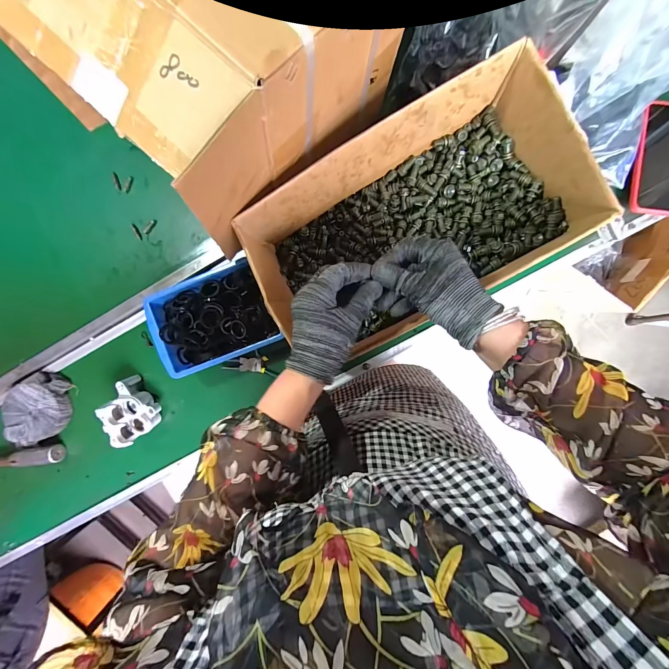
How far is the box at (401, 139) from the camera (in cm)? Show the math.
Opposite edges: (265, 302), (577, 123)
Real size ≈ 48.2 cm
Size in the image = sqrt((577 - 265)^2 + (302 - 123)^2) = 360 px
Focal length ≈ 310 px
Distance from the camera = focal length * real size / size in the image = 310 * 48.2 / 360 = 41.5 cm
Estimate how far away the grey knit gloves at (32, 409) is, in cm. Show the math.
Opposite edges: (37, 372), (37, 444)
Real size ≈ 13.1 cm
Size in the image = 444 - 372 = 72 px
Distance from the camera = focal length * real size / size in the image = 310 * 13.1 / 72 = 56.4 cm
